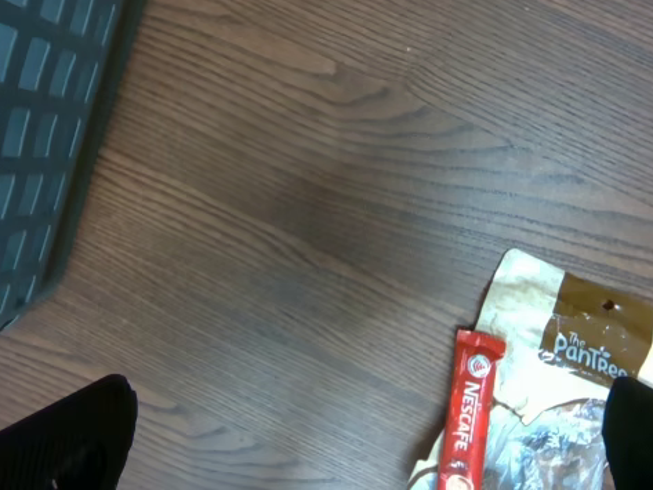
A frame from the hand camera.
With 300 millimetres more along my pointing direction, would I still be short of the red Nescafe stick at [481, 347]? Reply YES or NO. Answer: NO
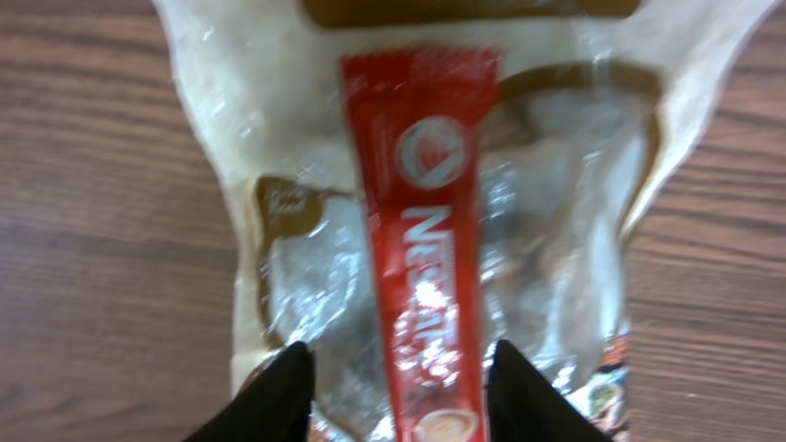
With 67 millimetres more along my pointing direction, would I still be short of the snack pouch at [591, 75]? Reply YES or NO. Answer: NO
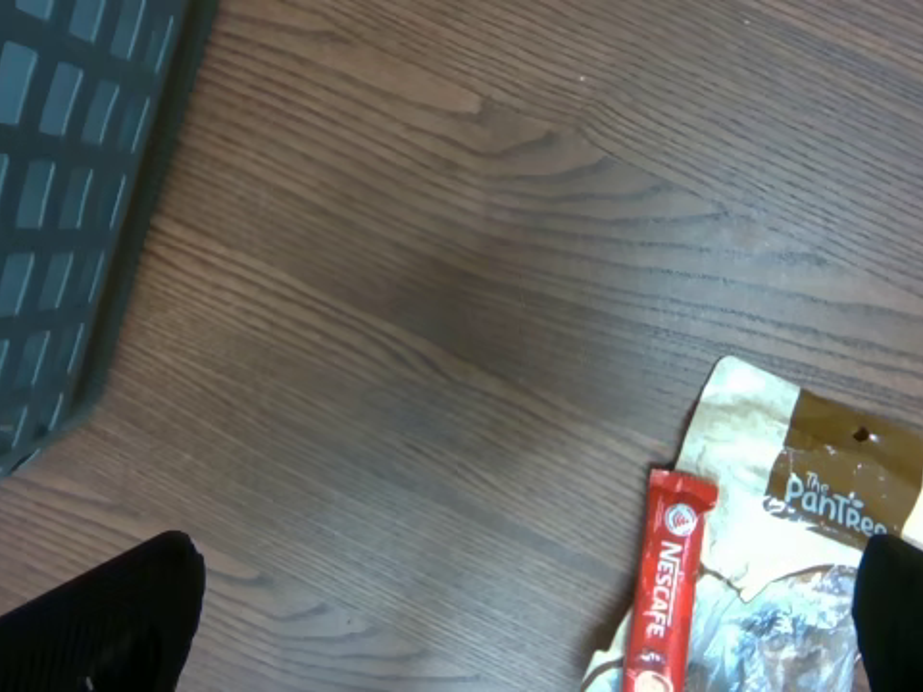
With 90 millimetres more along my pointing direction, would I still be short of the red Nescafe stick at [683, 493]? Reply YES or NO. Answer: YES
